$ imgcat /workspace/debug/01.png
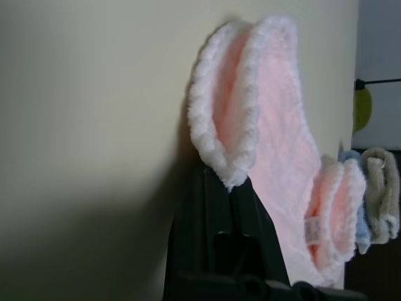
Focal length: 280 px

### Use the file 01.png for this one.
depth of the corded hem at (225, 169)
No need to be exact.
104 millimetres

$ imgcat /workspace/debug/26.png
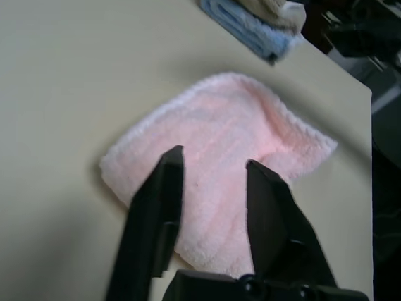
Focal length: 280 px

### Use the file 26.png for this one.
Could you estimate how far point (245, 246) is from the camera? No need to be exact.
229 millimetres

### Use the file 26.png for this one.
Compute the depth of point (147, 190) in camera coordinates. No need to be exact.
93 millimetres

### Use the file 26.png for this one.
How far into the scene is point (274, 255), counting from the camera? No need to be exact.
84 millimetres

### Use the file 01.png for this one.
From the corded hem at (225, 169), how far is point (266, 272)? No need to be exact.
39 millimetres

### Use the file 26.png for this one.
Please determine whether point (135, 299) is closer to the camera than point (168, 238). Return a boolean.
true

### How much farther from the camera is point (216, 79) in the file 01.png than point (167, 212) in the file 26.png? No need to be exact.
43 millimetres

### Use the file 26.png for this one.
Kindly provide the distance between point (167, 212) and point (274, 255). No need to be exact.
34 millimetres

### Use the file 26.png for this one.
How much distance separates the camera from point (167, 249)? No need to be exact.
87 millimetres

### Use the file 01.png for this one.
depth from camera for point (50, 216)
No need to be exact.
85 millimetres

